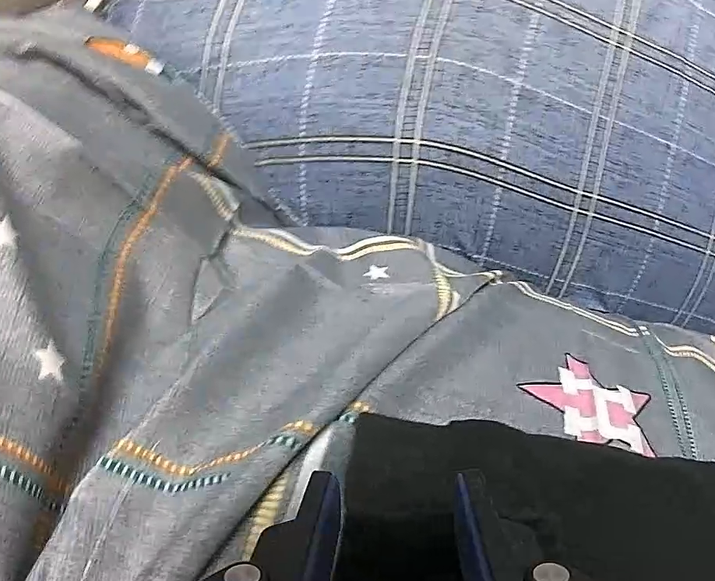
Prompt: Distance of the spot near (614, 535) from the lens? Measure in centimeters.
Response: Depth: 14.3 centimetres.

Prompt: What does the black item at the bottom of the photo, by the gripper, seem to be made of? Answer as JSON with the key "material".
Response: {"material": "fabric"}

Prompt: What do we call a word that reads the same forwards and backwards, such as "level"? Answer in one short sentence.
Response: It is called a palindrome.

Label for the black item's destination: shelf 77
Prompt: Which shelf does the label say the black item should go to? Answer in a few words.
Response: Shelf 77

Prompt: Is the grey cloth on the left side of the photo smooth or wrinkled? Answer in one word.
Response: Wrinkled

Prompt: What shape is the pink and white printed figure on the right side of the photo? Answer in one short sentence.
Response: It is a star.

